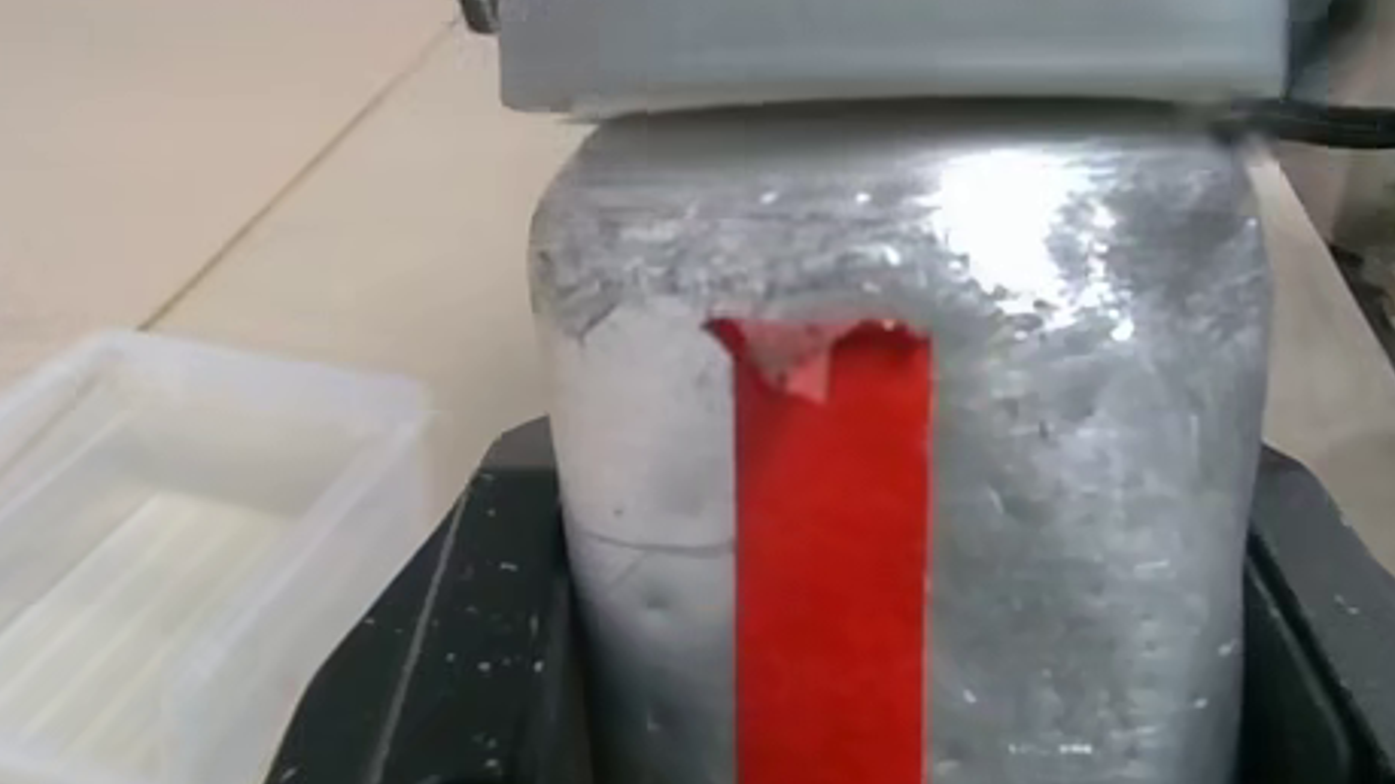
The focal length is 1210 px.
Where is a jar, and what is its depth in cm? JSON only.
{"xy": [879, 639], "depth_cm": 5.9}
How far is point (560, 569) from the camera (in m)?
0.072
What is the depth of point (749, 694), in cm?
6.2
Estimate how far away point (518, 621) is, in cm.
6.7
